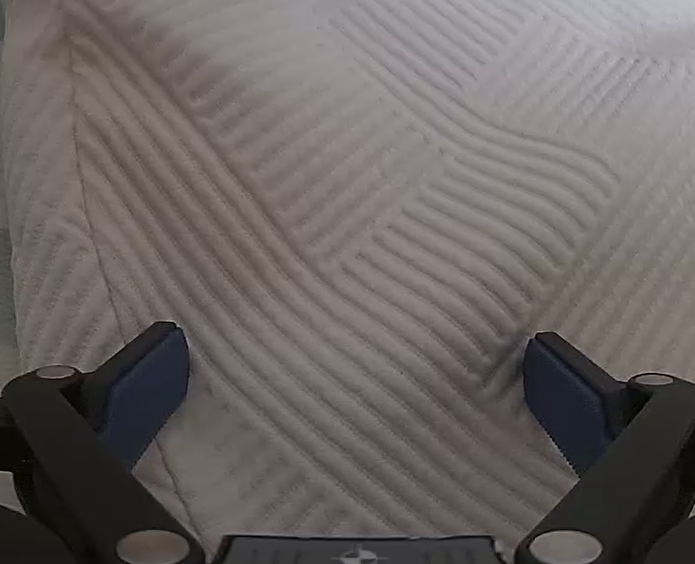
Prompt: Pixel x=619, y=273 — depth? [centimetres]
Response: 17.1 cm

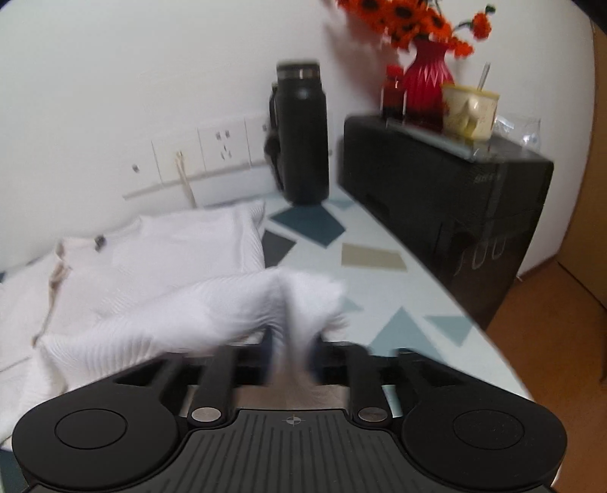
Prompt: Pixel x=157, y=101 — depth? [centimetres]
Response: 40.8 cm

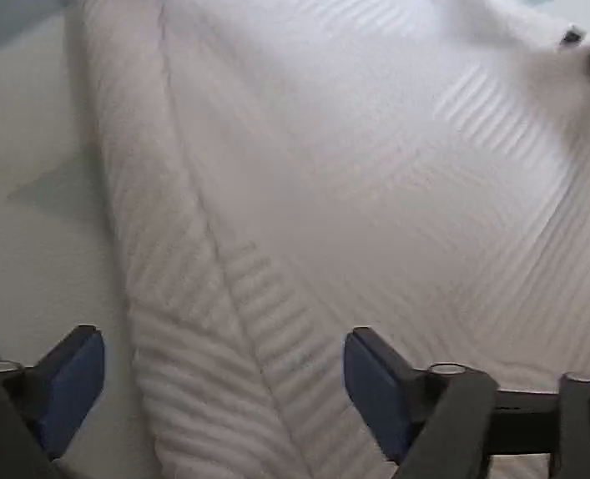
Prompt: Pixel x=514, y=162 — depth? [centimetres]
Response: 25.9 cm

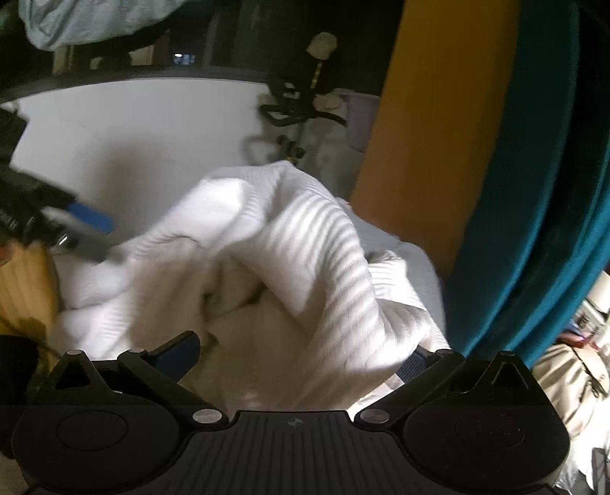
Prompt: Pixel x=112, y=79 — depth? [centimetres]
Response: 98.9 cm

